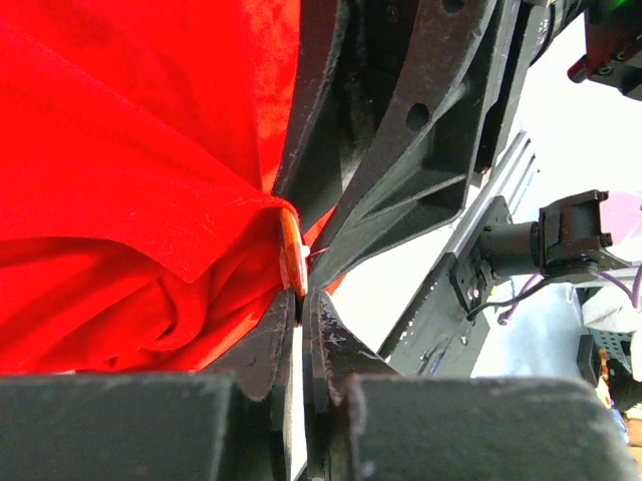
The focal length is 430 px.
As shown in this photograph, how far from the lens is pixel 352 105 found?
17.0cm

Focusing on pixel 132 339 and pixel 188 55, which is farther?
pixel 188 55

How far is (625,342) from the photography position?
0.816 m

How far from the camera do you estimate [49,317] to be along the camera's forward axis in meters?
0.165

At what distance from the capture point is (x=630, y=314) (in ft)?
2.584

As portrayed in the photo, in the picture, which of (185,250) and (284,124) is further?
(284,124)

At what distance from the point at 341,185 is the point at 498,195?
0.487 m

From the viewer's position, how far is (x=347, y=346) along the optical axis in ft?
0.298

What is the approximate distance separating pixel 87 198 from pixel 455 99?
134 mm

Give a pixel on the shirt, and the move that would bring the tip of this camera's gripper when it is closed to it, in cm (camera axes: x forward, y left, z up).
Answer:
(64, 180), offset (1.3, 9.2, 4.3)

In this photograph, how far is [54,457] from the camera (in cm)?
2.9

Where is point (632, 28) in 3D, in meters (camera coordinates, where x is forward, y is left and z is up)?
(0.185, -0.132, 0.090)

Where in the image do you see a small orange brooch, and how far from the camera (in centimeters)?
(289, 256), 14.1 centimeters

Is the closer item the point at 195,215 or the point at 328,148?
the point at 195,215

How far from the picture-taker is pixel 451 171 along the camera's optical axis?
0.550ft

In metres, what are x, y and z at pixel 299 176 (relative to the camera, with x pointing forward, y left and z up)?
(0.169, 0.008, 0.025)

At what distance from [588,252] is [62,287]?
1.486ft

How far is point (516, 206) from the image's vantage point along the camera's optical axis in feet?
2.161

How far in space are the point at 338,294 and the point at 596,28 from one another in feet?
0.761
